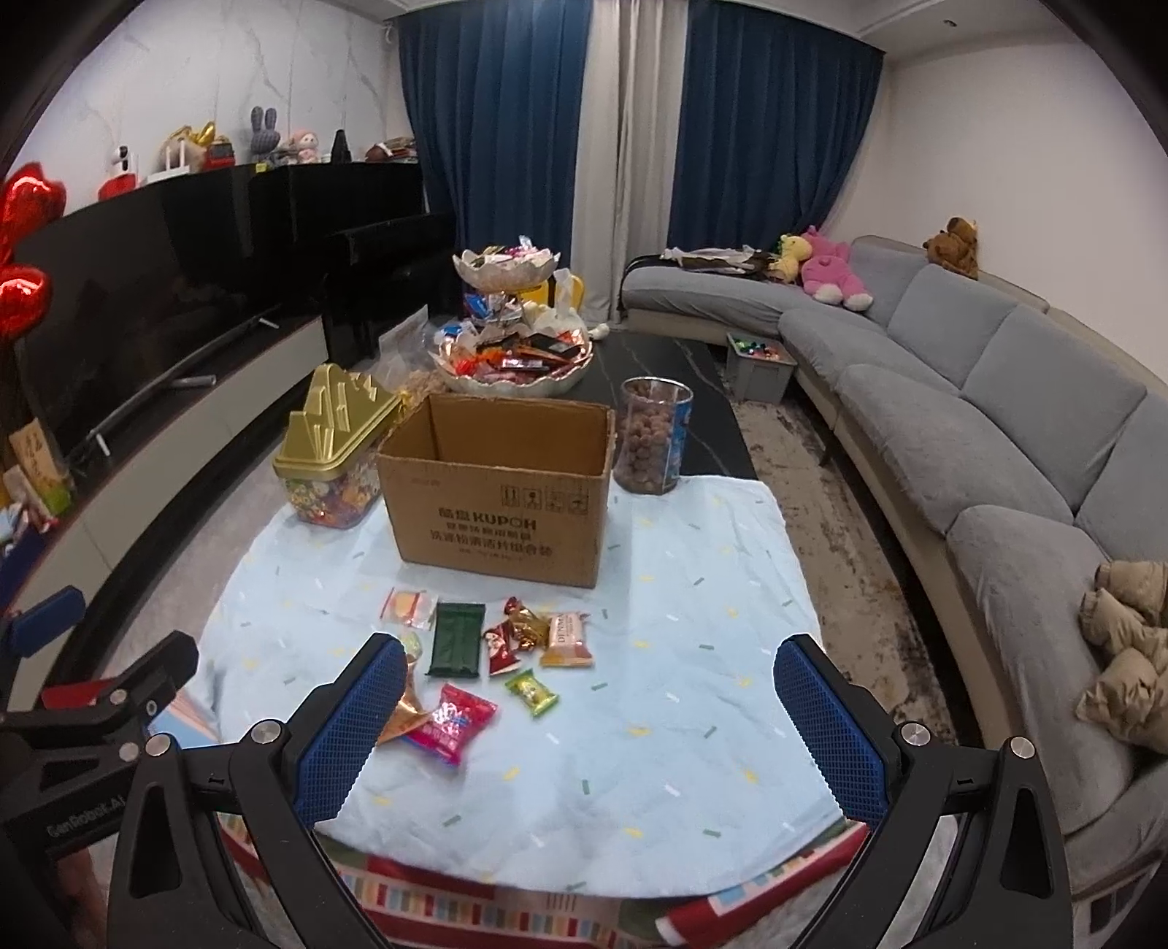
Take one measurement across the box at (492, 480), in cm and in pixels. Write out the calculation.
Real size ≈ 20.4 cm
Edge pixels: (483, 572), (501, 399)
Size in pixels = sqrt((501 - 483)^2 + (572 - 399)^2) = 174 px
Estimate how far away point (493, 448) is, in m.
0.558
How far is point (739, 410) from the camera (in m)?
1.752
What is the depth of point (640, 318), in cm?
197.0
